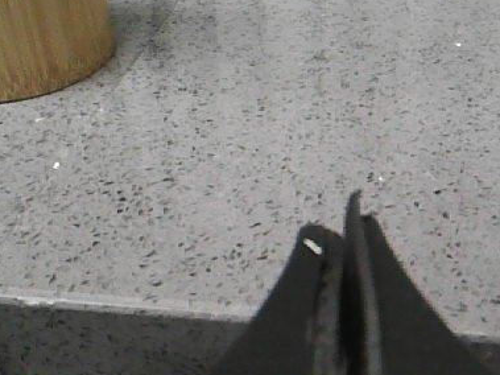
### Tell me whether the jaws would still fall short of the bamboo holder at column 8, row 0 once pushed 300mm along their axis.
Nope.

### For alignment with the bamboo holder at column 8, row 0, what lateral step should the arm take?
12.5cm left.

